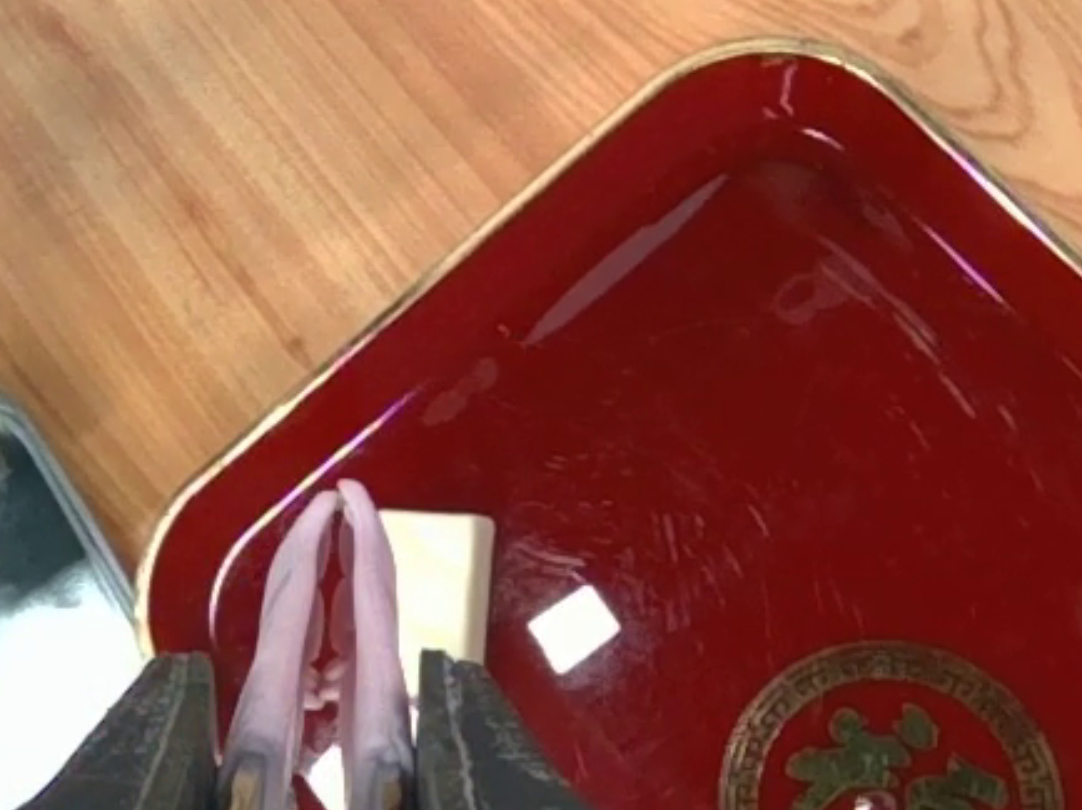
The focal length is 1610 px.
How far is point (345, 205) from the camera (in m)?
0.321
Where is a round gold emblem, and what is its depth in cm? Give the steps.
Position in the image: (893, 796)
Endpoints: (721, 787), (1060, 787)
Size in pixels = 1060 - 721 = 339 px
True size ≈ 5.5 cm
Depth = focal length · true size / size in pixels = 1610 · 5.5 / 339 = 26.1 cm
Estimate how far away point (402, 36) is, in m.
0.325
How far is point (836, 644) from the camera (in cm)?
27.9
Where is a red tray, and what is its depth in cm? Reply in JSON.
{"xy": [961, 651], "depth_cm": 27.3}
